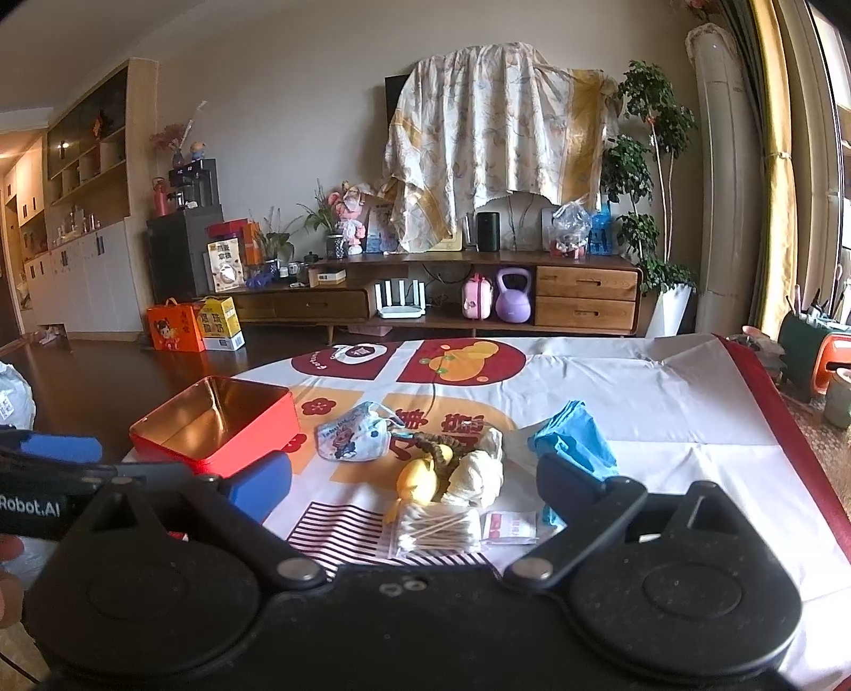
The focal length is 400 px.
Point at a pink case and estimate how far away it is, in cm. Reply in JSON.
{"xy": [477, 293], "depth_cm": 187.8}
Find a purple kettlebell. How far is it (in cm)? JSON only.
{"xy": [512, 303], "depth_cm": 184.2}
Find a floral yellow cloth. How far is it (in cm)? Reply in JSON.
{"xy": [485, 123], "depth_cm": 172.2}
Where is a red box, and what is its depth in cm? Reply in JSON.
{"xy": [223, 423], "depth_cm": 57.1}
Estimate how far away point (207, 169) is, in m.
2.174
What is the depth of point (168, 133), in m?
2.025
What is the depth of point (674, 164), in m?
1.478
